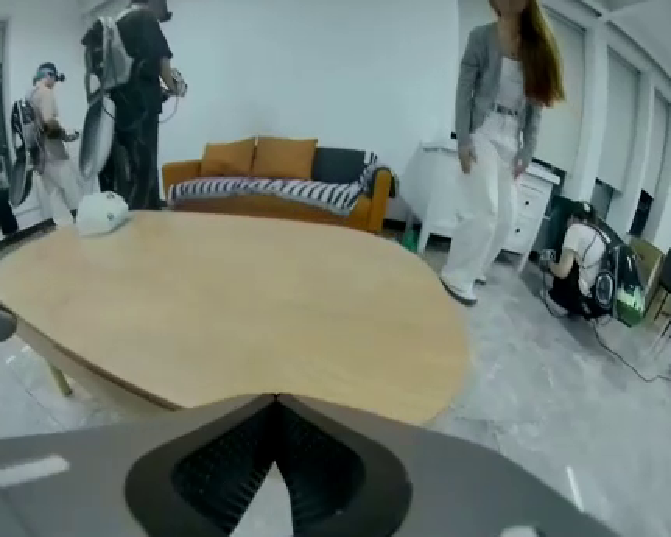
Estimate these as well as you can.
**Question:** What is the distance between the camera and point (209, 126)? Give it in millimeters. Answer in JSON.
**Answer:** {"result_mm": 1809}

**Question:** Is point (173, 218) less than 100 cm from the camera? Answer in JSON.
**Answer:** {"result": true}

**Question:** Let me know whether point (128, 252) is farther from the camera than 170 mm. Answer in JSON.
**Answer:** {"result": true}

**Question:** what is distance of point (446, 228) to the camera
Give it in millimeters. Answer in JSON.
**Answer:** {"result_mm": 1685}

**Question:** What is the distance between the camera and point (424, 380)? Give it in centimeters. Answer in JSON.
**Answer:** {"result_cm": 21.5}

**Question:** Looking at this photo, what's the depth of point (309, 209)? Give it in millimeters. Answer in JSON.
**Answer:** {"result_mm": 1513}

